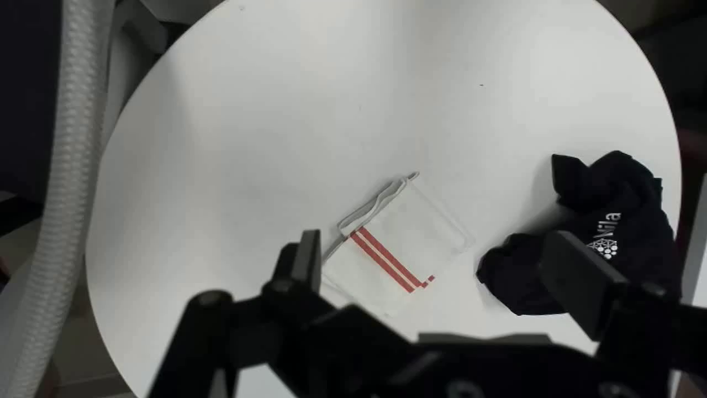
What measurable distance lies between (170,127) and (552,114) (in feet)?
1.696

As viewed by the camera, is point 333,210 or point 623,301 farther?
point 333,210

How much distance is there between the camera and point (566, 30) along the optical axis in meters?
0.541

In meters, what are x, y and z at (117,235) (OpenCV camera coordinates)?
(-0.320, 0.047, 0.549)

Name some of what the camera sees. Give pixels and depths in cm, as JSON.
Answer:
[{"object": "cloth", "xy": [624, 194], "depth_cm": 54.5}]

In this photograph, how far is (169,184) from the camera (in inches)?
21.07

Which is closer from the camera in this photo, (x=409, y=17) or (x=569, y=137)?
(x=409, y=17)

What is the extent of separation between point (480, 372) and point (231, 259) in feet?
1.749

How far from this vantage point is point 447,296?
0.645 metres

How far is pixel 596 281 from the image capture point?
0.128 m

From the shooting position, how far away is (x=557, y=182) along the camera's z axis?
1.984 ft

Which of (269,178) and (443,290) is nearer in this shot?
(269,178)

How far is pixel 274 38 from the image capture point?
497 mm

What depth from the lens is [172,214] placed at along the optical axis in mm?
549

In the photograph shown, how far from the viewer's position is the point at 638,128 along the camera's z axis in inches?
23.72

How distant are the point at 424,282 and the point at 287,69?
0.359 meters

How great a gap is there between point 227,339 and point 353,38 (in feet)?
1.565

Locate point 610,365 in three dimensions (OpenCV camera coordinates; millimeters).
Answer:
(50, 32, 80)
